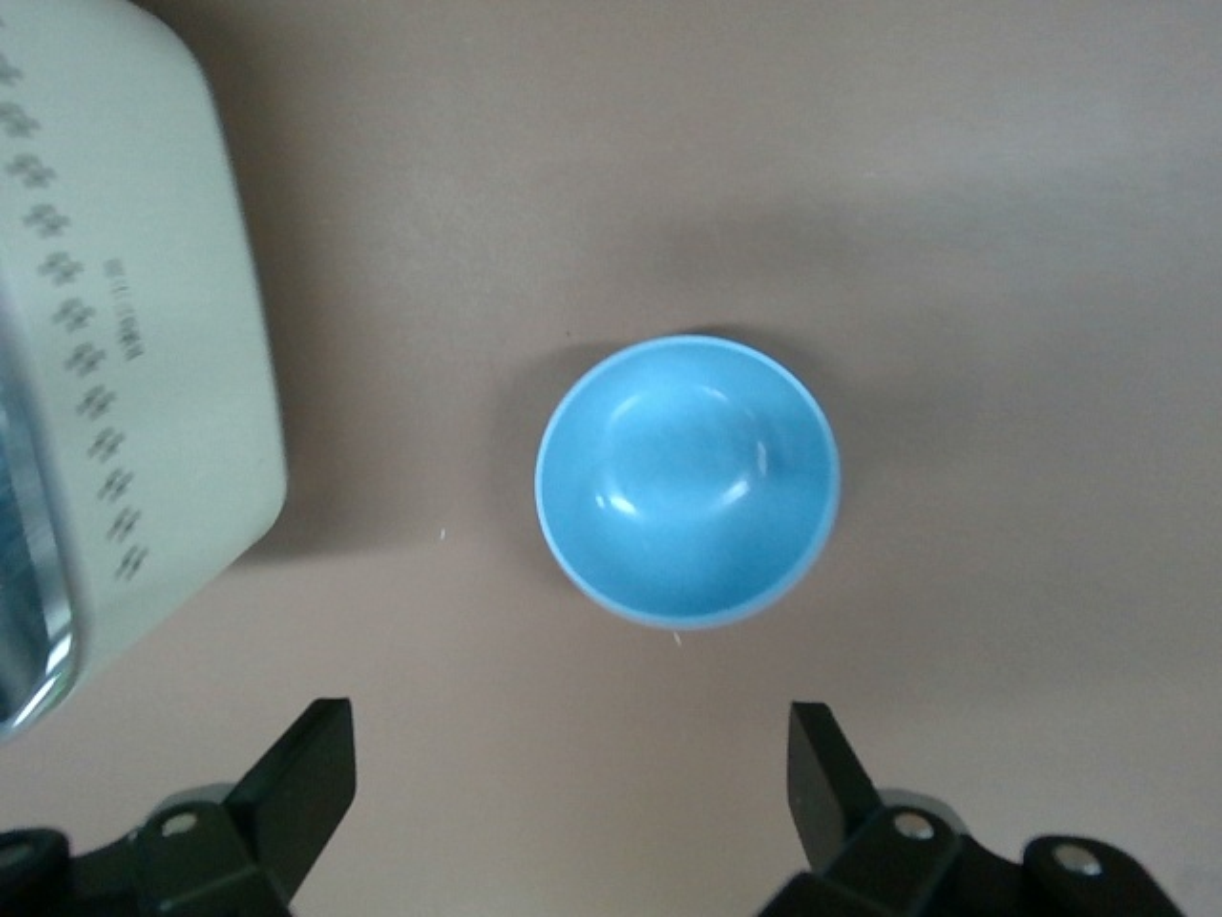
[request] Quick one: depth of the blue bowl, in inches? Reply in plain English.
[reply] Looking through the camera, the blue bowl is about 14.4 in away.
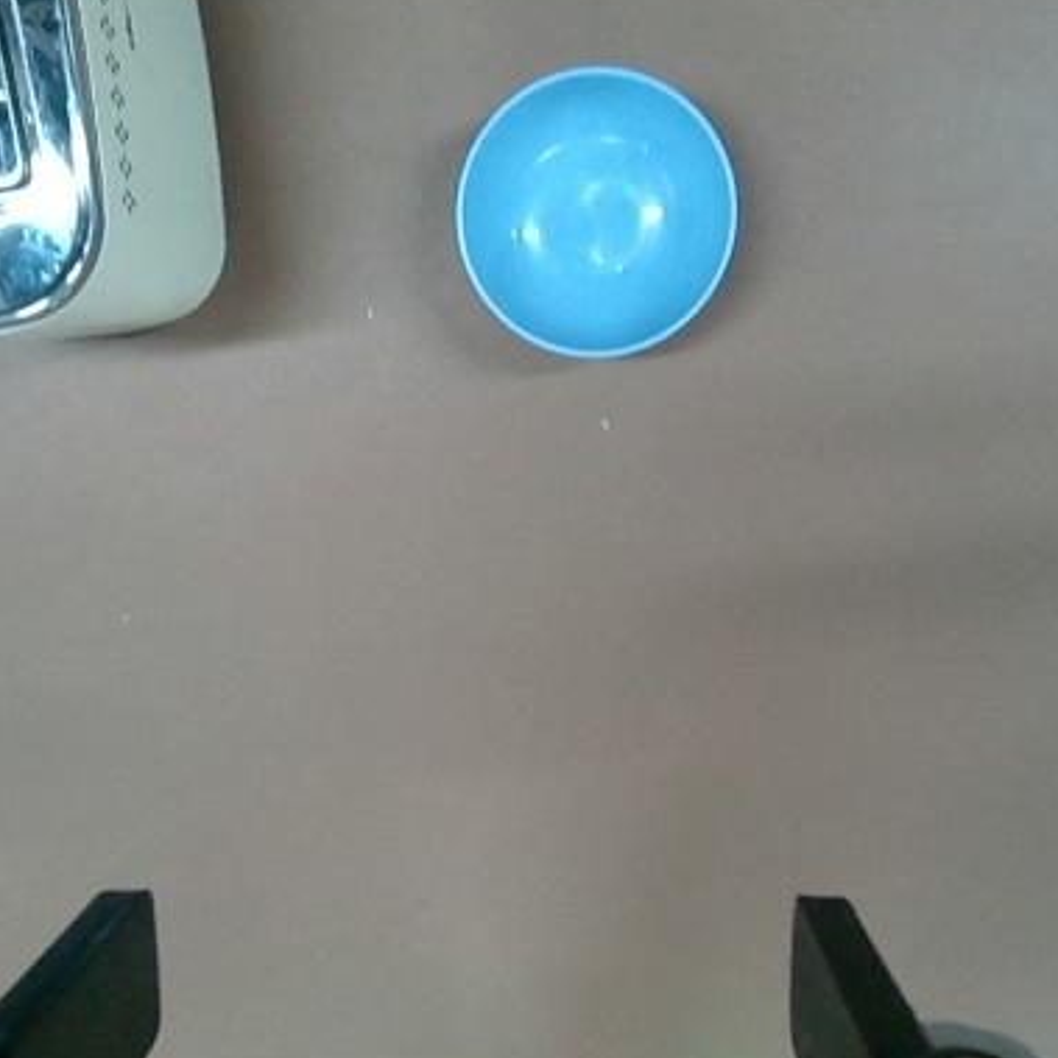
[request] Quick one: depth of the blue bowl, in inches? Reply in plain English.
[reply] Looking through the camera, the blue bowl is about 21.8 in away.
